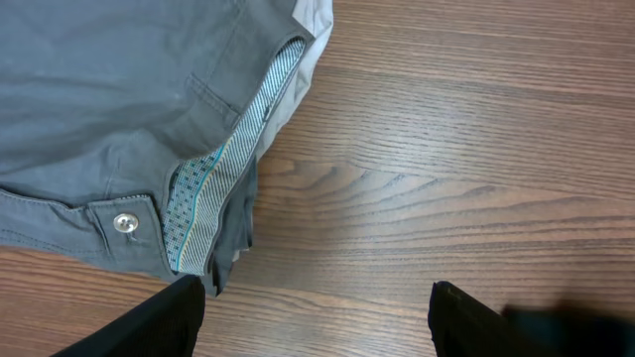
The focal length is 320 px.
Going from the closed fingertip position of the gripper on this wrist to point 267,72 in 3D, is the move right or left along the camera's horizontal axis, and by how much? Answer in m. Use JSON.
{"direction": "left", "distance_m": 0.032}

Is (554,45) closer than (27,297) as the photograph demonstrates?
Yes

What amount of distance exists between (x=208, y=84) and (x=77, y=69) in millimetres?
89

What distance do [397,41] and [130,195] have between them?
251 mm

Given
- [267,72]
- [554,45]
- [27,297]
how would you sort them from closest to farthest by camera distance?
[267,72]
[554,45]
[27,297]

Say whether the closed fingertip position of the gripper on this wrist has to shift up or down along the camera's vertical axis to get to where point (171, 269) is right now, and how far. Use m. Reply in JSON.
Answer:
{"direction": "down", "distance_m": 0.030}

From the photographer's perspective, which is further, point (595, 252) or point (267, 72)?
point (595, 252)

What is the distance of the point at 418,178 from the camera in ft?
0.974

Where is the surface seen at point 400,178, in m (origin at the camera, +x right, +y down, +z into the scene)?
(0.075, 0.000, 0.297)

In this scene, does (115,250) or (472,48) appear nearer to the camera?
(115,250)

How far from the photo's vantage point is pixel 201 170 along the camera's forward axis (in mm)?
220

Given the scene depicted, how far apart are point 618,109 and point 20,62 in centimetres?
47.4

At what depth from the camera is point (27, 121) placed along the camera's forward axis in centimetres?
21.4

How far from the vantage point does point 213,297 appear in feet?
0.927

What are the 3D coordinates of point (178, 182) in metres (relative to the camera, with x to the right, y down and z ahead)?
(-0.097, 0.003, 0.223)

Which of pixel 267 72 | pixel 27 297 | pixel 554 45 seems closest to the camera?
pixel 267 72

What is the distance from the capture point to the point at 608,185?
0.291 meters

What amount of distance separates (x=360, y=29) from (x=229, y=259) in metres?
0.231

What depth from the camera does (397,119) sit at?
294 millimetres

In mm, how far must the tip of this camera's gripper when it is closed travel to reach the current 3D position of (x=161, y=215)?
172

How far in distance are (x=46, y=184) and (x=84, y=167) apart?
0.026m

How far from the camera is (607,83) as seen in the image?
0.286 m

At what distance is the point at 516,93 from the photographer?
289 millimetres

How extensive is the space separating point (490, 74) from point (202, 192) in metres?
0.265

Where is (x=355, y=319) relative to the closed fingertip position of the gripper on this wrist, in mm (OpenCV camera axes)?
(36, 101, 213)

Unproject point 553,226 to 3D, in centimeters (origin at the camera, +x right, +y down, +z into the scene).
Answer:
(21.7, 4.4, 29.5)

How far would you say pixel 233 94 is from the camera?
212mm
